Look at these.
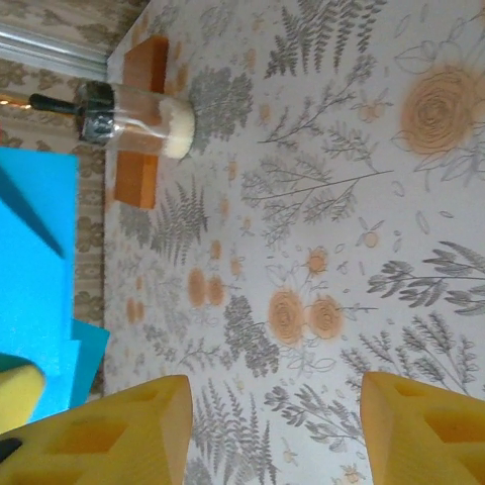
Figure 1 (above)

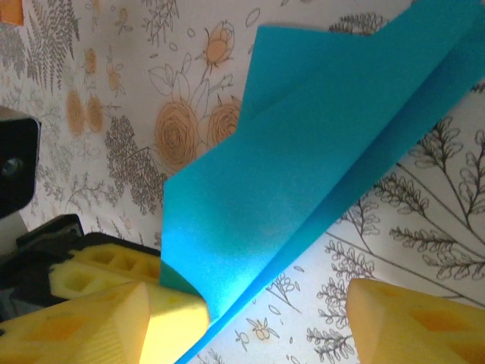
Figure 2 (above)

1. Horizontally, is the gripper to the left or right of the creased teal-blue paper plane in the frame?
Left
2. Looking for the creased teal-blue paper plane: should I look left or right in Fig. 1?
Left
